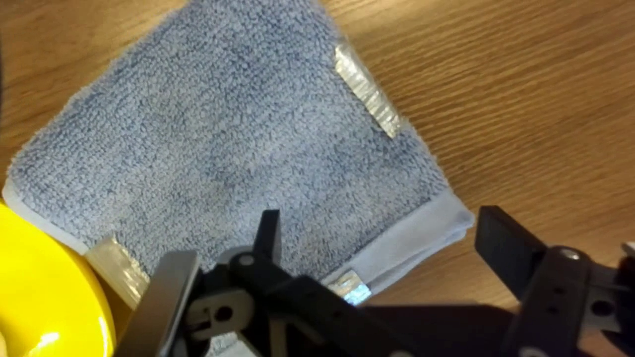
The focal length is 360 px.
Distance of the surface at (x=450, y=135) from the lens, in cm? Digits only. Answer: 20
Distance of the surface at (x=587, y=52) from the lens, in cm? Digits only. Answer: 19
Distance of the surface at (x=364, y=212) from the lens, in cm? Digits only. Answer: 20
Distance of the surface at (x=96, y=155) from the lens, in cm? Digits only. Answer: 19
